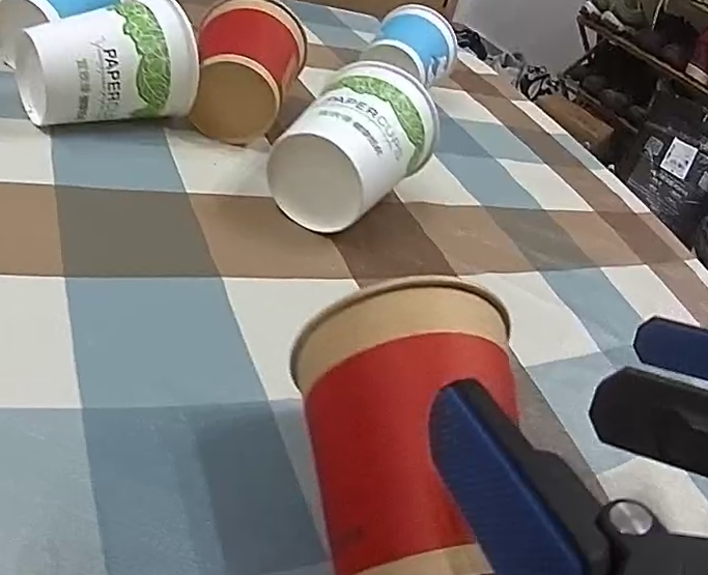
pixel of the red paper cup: (401, 444)
